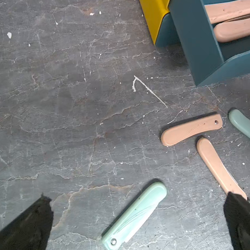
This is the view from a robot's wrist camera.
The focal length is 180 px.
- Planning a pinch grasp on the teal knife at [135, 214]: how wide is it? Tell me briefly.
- Approximately 2.7 centimeters.
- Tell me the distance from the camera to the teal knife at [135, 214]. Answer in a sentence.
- The teal knife at [135, 214] sits about 22.7 centimeters away.
